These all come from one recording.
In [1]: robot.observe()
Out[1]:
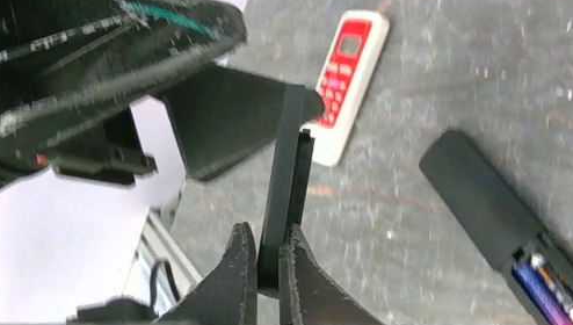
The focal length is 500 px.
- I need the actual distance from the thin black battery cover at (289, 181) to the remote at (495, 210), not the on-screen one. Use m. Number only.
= 0.206
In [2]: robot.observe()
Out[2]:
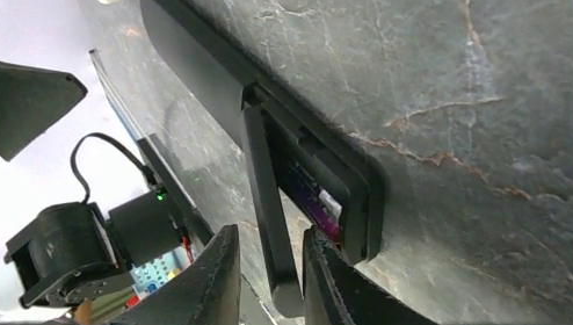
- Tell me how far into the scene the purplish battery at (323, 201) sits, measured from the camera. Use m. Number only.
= 0.138
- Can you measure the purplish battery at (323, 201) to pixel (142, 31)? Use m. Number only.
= 0.226
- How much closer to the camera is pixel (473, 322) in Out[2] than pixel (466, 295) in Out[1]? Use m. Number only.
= 0.194
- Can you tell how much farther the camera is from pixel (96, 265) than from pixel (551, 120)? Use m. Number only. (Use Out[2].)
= 0.346
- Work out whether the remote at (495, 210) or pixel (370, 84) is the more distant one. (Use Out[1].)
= pixel (370, 84)
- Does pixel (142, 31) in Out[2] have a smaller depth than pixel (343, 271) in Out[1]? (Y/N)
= Y.
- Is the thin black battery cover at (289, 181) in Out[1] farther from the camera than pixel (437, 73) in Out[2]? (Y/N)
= Y.
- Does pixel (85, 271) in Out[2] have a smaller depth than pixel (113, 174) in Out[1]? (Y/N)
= N.
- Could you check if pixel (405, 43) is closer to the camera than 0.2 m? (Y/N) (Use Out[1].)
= N.
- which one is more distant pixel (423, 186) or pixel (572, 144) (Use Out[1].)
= pixel (423, 186)
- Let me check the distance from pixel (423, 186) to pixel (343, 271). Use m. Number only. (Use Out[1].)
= 0.098
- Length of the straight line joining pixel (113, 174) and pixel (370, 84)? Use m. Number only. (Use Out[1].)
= 0.266
